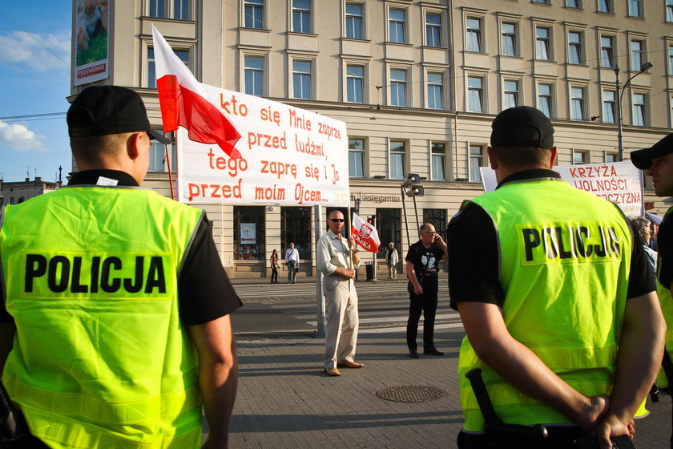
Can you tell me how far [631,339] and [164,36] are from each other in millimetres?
26576

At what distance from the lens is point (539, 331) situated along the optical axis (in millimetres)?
1751

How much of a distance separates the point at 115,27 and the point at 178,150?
849 inches

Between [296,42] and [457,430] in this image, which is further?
[296,42]

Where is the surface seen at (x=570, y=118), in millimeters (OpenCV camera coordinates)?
(14934, -6788, 32031)

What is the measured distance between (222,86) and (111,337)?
25.3 metres

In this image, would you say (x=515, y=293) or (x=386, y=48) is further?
(x=386, y=48)

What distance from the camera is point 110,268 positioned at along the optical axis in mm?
1638

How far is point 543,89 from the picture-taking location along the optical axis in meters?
31.7

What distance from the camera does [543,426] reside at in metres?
1.63

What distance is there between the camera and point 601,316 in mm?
1801

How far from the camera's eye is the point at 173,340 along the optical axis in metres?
1.67

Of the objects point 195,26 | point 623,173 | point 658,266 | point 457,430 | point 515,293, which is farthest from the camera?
point 195,26

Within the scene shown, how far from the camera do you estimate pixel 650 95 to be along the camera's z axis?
112 ft

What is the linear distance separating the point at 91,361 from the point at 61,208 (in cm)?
52

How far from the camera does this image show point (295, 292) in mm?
18812

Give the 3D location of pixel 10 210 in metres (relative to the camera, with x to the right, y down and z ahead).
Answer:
(-1.15, -0.05, 1.76)

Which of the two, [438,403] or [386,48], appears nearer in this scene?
[438,403]

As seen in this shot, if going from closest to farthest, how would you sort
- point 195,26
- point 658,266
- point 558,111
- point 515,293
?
1. point 515,293
2. point 658,266
3. point 195,26
4. point 558,111

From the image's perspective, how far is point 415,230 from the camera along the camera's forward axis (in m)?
28.8

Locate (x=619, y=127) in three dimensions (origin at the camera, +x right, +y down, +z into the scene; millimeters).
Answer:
(14453, -4927, 25562)

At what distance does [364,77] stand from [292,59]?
414 cm

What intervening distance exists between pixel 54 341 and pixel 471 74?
1230 inches
